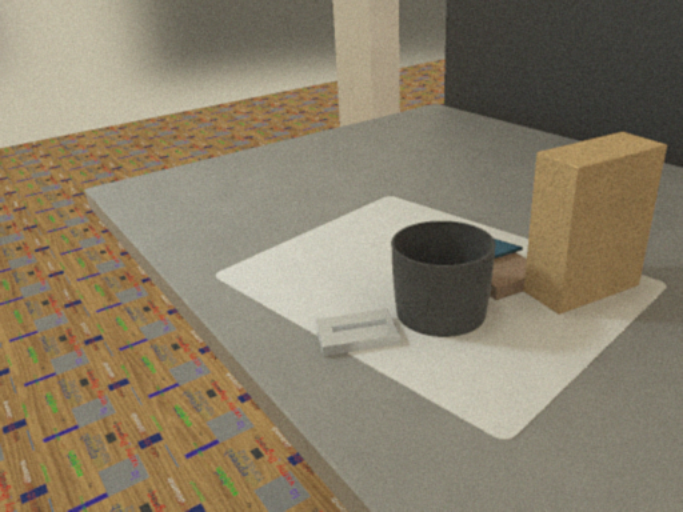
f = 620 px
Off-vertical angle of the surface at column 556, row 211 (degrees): 0 degrees
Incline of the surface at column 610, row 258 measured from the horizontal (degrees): 90 degrees
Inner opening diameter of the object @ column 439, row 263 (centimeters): 8.0 cm
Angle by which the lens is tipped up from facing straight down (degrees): 62 degrees
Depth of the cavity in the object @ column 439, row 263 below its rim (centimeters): 6.0 cm
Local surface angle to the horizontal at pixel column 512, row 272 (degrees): 0 degrees
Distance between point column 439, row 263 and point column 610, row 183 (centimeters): 15.7 cm
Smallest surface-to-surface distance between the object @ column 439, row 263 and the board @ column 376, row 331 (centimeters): 0.8 cm
